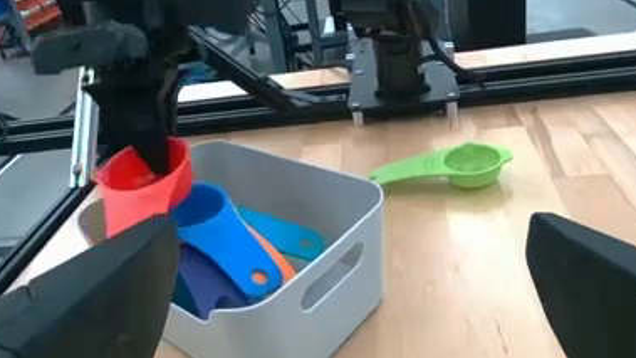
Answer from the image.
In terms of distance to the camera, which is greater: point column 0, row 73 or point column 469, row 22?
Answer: point column 0, row 73
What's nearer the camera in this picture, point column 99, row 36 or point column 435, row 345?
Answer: point column 99, row 36
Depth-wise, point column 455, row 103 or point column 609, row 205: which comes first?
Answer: point column 609, row 205
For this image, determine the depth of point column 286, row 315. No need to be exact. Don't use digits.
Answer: two hundred ninety-eight millimetres
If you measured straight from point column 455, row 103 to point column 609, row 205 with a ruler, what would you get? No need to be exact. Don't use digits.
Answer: two hundred seventeen millimetres
